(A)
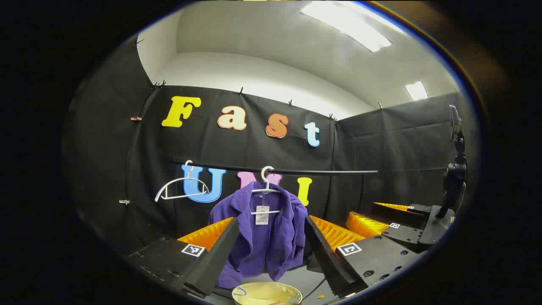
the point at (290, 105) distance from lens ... 1.26 meters
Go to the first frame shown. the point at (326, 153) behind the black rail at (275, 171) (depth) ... 0.79 meters
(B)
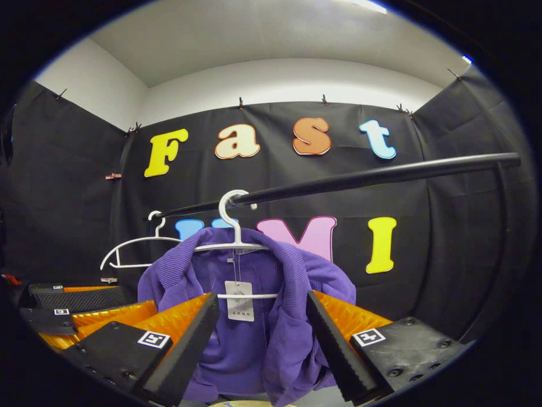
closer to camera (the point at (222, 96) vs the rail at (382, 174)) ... the rail at (382, 174)
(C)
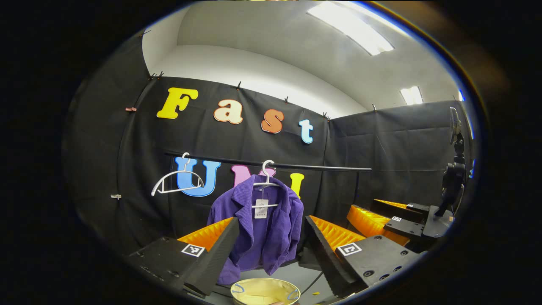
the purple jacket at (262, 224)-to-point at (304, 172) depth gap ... 0.73 meters
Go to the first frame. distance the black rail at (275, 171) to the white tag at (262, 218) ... 0.23 meters
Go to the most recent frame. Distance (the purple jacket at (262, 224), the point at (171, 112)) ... 1.05 meters
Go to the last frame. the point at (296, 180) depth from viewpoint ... 1.20 meters
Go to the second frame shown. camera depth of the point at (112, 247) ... 0.73 meters
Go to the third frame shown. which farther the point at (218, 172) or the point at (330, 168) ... the point at (218, 172)
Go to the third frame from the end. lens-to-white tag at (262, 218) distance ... 0.49 meters
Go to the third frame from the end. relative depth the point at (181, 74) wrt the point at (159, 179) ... 0.47 meters
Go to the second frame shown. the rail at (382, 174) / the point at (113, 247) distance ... 1.17 meters
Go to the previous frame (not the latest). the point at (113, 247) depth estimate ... 0.73 meters
